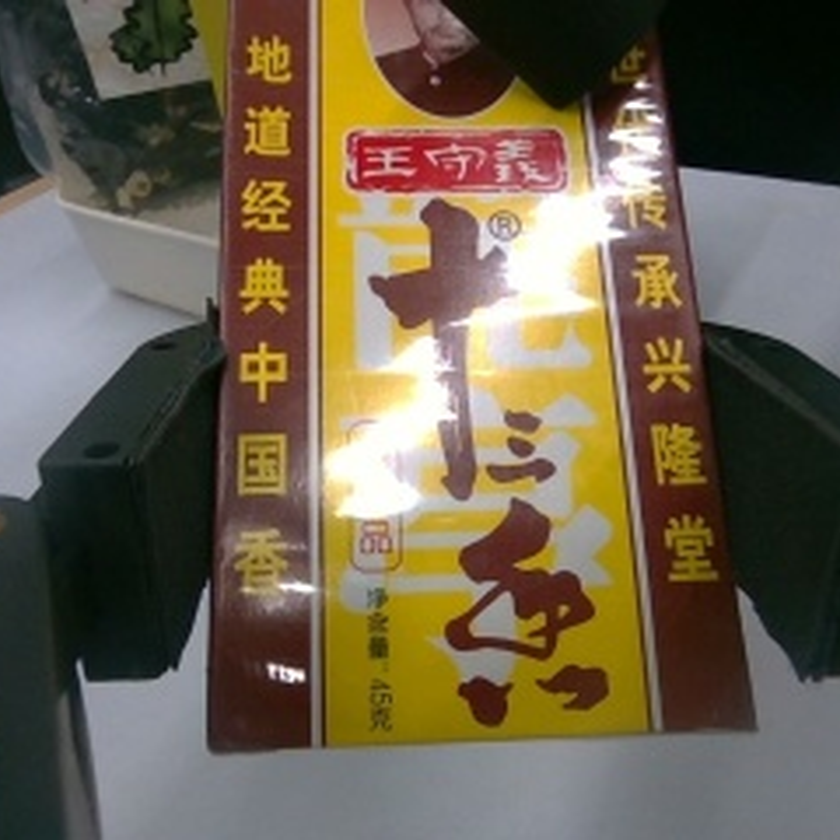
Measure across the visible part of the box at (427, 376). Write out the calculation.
True span ≈ 5.2 cm
Endpoints: (225, 376), (701, 376)
Span in the image = 701 - 225 = 476 px
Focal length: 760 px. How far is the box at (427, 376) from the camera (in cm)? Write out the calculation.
Depth = focal length · true span / span in the image = 760 · 5.2 / 476 = 8.3 cm
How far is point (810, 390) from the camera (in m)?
0.074
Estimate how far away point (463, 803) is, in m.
0.170
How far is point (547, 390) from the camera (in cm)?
8.2
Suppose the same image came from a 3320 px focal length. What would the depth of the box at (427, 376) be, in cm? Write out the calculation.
Depth = focal length · true span / span in the image = 3320 · 5.2 / 476 = 36.3 cm
